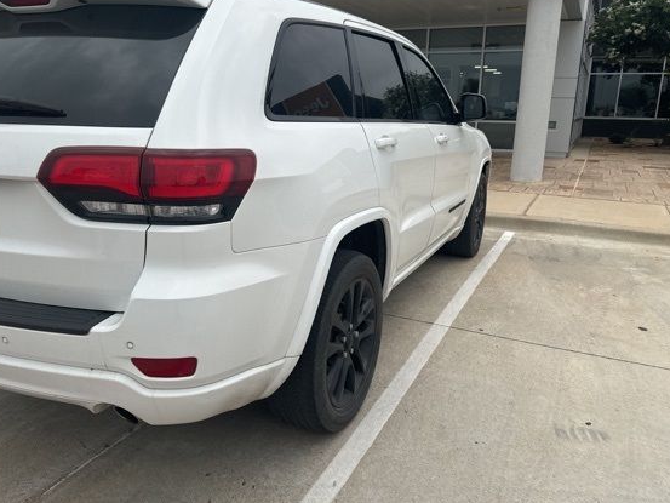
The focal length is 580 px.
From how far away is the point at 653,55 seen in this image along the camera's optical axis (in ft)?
54.6

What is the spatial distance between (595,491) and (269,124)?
203 cm

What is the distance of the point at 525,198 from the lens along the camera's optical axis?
353 inches

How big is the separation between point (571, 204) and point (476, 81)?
750 cm

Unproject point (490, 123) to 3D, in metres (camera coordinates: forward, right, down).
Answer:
(14.87, 3.96, -3.28)

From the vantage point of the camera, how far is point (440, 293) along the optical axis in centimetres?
486

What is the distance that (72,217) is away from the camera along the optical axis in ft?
6.28

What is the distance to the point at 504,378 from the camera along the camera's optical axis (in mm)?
3417

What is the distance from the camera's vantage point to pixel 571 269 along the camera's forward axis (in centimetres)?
569

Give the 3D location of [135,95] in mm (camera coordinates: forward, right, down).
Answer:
(1946, -670, -524)

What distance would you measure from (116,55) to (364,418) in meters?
2.03

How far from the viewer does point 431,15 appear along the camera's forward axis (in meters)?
13.6

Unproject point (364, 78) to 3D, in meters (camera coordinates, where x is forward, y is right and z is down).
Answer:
(3.07, 0.15, -0.92)

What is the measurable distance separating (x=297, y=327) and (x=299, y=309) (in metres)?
0.07

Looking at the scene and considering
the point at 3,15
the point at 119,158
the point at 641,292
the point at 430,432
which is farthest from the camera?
the point at 641,292

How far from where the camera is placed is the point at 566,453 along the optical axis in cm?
272

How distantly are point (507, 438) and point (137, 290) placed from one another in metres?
1.93

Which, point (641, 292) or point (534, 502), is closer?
point (534, 502)

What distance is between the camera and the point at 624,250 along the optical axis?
21.2 feet

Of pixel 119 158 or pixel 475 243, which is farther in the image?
pixel 475 243

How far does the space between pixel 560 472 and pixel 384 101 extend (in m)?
2.09

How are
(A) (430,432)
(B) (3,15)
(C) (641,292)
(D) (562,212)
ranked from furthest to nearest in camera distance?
(D) (562,212) > (C) (641,292) > (A) (430,432) > (B) (3,15)
